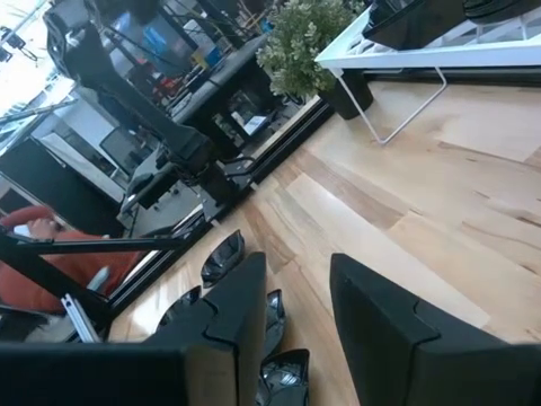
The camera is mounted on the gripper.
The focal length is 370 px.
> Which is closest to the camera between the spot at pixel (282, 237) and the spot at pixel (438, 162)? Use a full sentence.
Between the spot at pixel (438, 162) and the spot at pixel (282, 237), the nearer to the camera turns out to be the spot at pixel (438, 162).
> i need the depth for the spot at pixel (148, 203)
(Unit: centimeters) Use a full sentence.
In this image, the depth of the spot at pixel (148, 203) is roughly 120.1 cm.
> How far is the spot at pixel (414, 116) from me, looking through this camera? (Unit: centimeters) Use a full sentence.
Along the camera's viewing axis, the spot at pixel (414, 116) is 52.3 cm out.
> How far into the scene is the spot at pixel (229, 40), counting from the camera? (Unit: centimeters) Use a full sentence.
The distance from the camera to the spot at pixel (229, 40) is 156.2 cm.
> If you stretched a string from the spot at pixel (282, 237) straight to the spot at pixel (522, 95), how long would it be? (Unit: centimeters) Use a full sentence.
A string stretched from the spot at pixel (282, 237) to the spot at pixel (522, 95) would measure 33.7 cm.
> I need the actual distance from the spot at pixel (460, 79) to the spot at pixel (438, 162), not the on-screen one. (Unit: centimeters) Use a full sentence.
As the crow flies, the spot at pixel (460, 79) to the spot at pixel (438, 162) is 16.3 cm.
